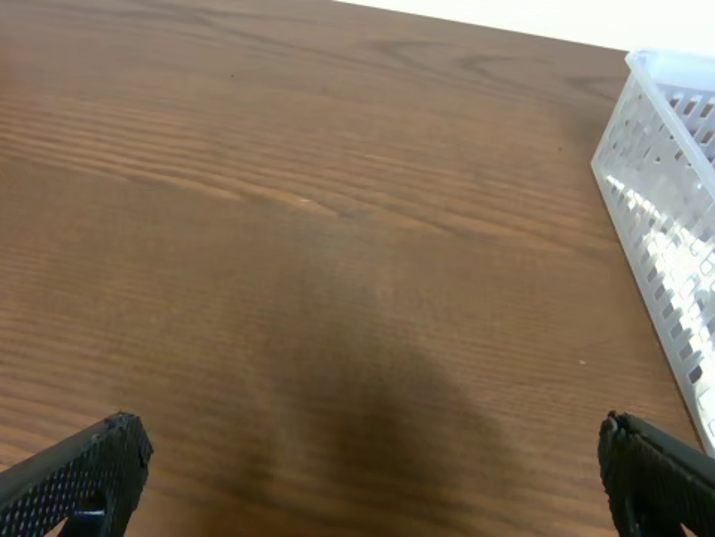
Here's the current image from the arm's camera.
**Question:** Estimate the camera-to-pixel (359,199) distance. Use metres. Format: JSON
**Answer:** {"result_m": 0.328}

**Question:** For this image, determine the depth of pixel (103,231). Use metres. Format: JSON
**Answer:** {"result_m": 0.286}

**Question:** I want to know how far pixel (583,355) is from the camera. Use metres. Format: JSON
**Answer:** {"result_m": 0.263}

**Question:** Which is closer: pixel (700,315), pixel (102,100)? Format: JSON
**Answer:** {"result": "pixel (700,315)"}

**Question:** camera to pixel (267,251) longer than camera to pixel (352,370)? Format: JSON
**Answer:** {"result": true}

